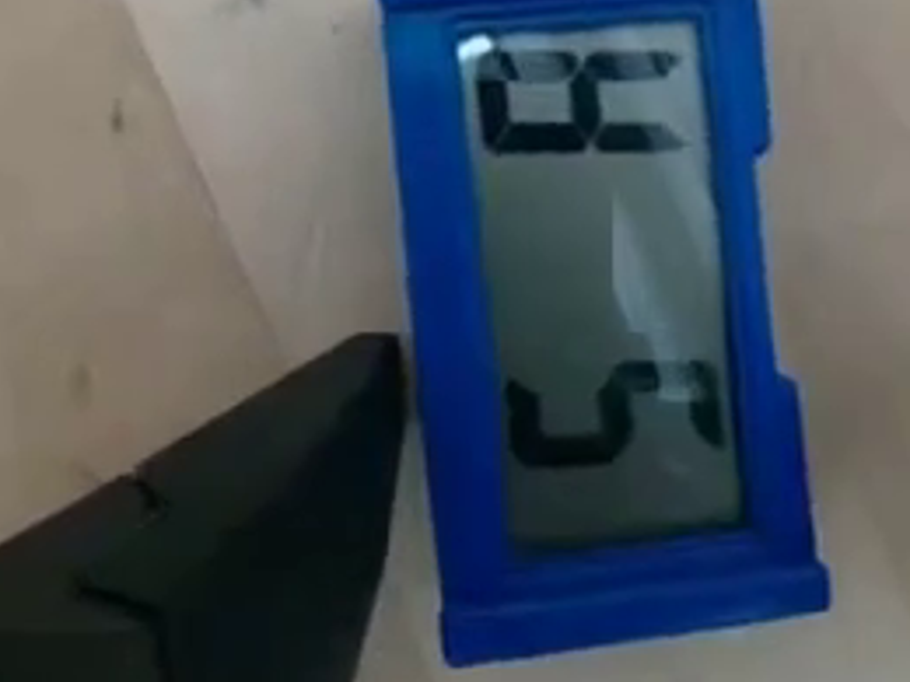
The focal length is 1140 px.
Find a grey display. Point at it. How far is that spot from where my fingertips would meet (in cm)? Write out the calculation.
Where the fingertips would meet: at (671, 377), depth ≈ 10.9 cm
Grey display: at (582, 96), depth ≈ 9.5 cm
Forward = object depth - fingertip depth = 9.5 - 10.9 = -1.4 cm
Right of the fingertips ≈ -0.9 cm
Down from the fingertips ≈ -2.6 cm
Total distance = sqrt(forward^2 + right^2 + down^2) = sqrt((-1.4)^2 + (-0.9)^2 + (-2.6)^2) = 3.1 cm
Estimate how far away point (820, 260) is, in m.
0.116
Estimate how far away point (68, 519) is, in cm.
6.8
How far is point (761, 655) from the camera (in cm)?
11.3
